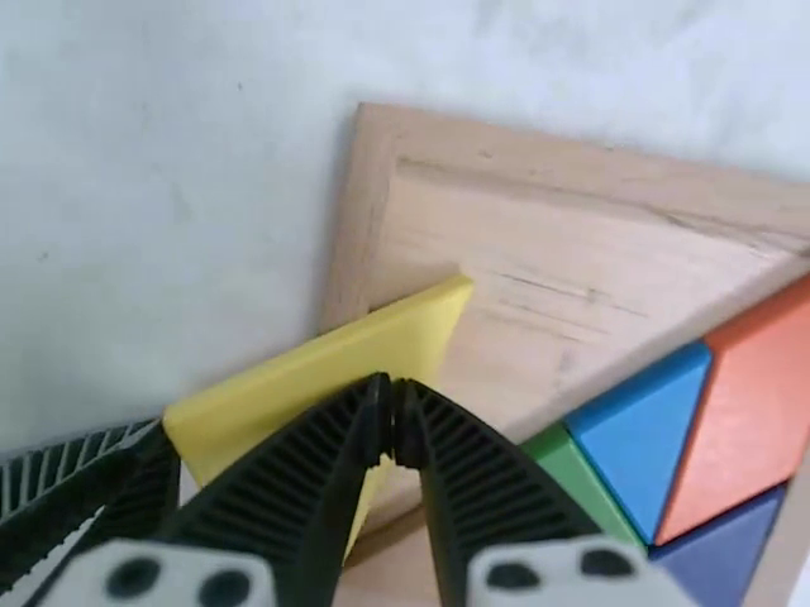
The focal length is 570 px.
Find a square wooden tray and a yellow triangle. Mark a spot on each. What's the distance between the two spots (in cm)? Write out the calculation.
Square wooden tray: at (348, 226), depth ≈ 11.8 cm
Yellow triangle: at (317, 374), depth ≈ 11.8 cm
Gap in the image plane ≈ 3.1 cm
Depth gap = 11.8 − 11.8 = 0.0 cm
Distance = √(gap in the image plane² + depth gap²) = √(3.1² + 0.0²) = 3.1 cm
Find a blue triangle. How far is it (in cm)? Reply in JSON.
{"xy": [639, 429], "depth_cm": 12.5}
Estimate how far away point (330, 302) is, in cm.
12.3
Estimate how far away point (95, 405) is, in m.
0.134
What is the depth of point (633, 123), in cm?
11.6
